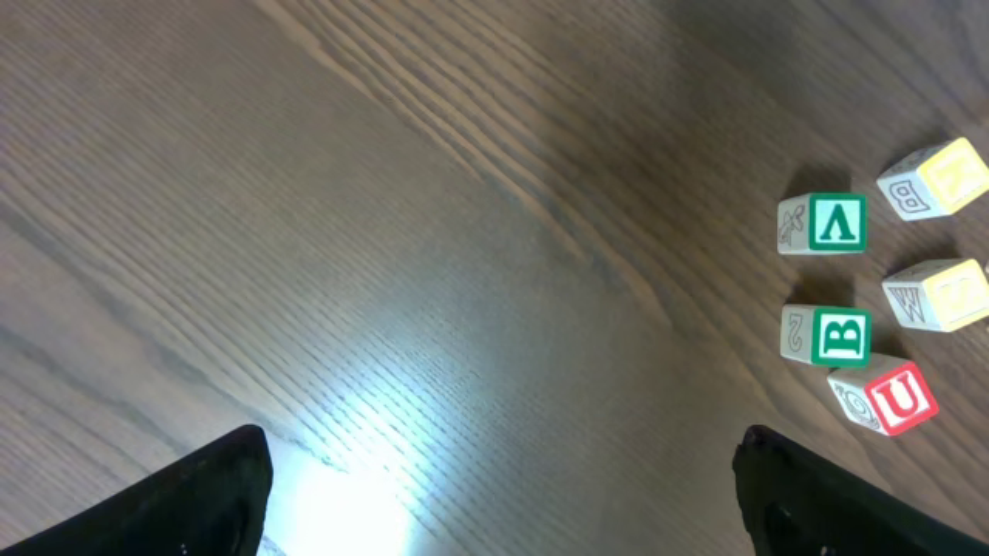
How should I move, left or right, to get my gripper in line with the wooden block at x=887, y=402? right
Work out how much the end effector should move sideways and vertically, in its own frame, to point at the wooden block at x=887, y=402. 0.202 m right, 0.099 m down
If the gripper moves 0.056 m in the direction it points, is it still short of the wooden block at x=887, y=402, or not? yes
